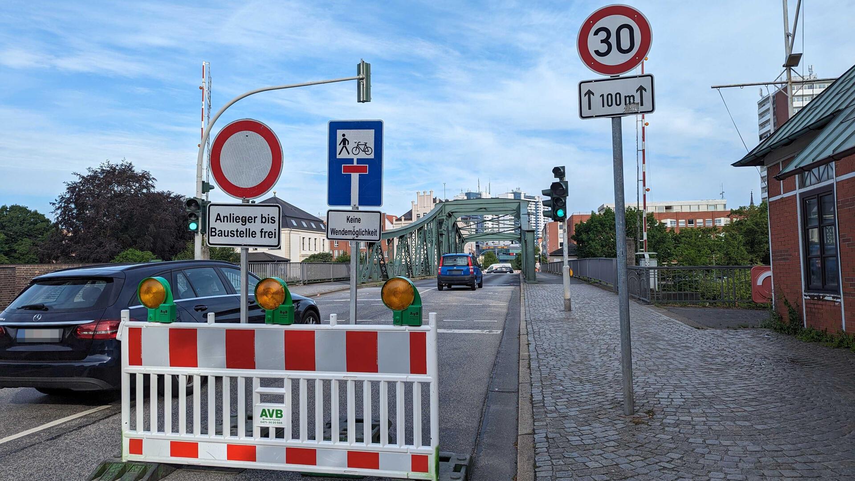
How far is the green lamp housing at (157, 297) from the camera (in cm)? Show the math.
Endpoints: (157, 276), (157, 322)
Real size ≈ 28.9 cm
Size in the image = 322 - 276 = 46 px
Focal length ≈ 580 px
Distance = focal length × real size / size in the image = 580 × 28.9 / 46 = 364.4 cm
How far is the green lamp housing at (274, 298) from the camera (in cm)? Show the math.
Endpoints: (274, 277), (274, 324)
Real size ≈ 28.5 cm
Size in the image = 324 - 277 = 47 px
Distance = focal length × real size / size in the image = 580 × 28.5 / 47 = 351.7 cm
